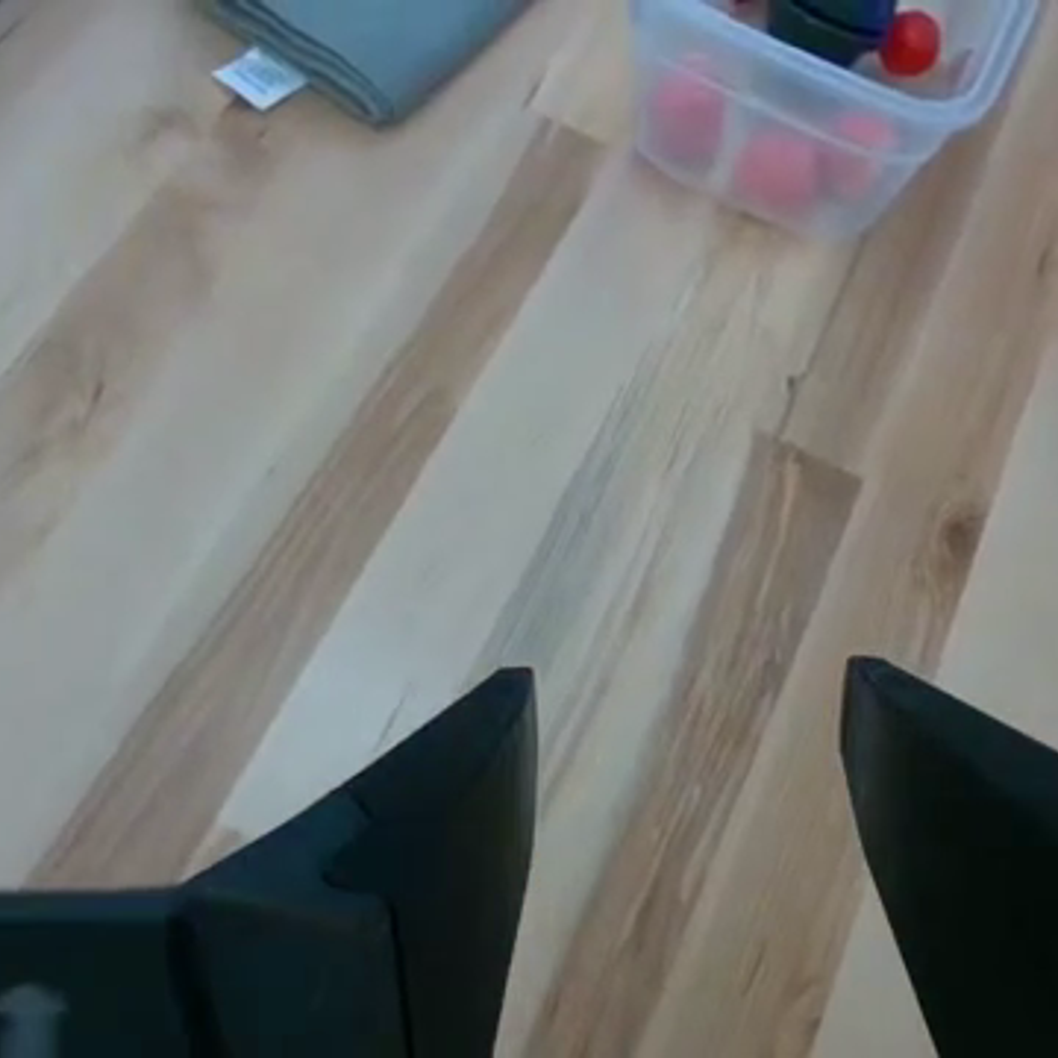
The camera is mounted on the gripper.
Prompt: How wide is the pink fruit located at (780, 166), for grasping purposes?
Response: 2.9 cm

